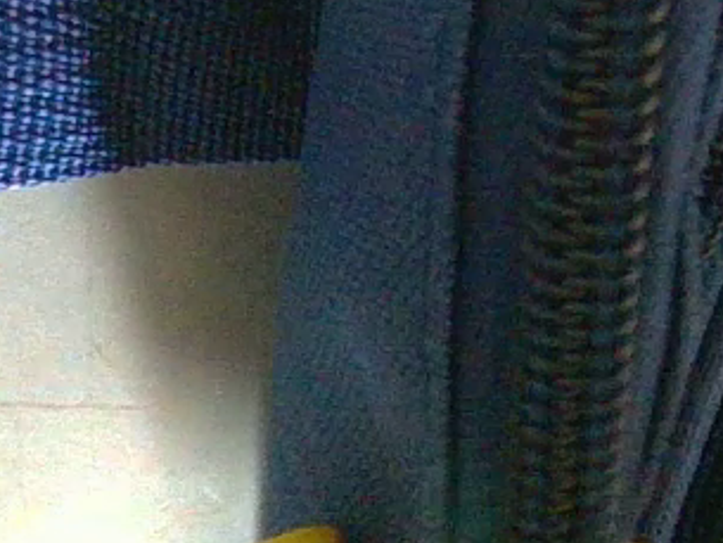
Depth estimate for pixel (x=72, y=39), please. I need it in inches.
3.4 in.
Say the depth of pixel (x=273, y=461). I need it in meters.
0.108 m.
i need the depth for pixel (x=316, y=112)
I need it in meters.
0.090 m.
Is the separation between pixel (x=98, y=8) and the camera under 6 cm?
No.
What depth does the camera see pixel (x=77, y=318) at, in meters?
0.100 m.
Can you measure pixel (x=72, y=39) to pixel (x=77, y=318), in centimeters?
2.9 cm.
